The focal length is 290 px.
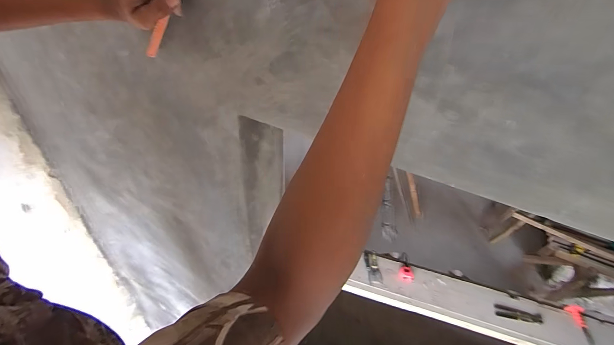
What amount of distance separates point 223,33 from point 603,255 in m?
2.76

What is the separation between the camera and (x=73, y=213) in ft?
4.09

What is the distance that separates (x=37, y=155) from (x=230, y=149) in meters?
0.90

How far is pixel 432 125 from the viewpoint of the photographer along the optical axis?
0.33 meters

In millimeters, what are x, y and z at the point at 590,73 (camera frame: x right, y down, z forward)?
(234, -82, 243)

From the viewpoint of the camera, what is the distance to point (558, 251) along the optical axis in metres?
2.04

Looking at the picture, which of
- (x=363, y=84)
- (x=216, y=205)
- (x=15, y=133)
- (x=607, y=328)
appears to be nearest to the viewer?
(x=363, y=84)

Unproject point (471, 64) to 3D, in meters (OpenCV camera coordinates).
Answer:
(0.156, -0.103, 0.281)

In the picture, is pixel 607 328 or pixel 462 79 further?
pixel 607 328

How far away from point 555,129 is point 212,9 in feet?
1.34

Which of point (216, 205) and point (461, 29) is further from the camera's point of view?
point (216, 205)

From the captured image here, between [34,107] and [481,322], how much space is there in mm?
1971

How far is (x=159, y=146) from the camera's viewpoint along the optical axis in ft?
2.10

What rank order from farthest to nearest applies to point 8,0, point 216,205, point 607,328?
point 607,328 → point 216,205 → point 8,0

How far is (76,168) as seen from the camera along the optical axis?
37.52 inches

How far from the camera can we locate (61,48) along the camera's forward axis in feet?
2.03

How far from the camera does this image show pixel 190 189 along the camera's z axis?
0.68 meters

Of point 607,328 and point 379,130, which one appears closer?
point 379,130

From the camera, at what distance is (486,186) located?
33.6 centimetres

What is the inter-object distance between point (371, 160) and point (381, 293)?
5.076ft

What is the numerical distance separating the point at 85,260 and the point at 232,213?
3.230ft

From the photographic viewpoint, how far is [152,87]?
0.55 metres

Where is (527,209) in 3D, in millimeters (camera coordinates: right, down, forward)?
(243, 40, 326)
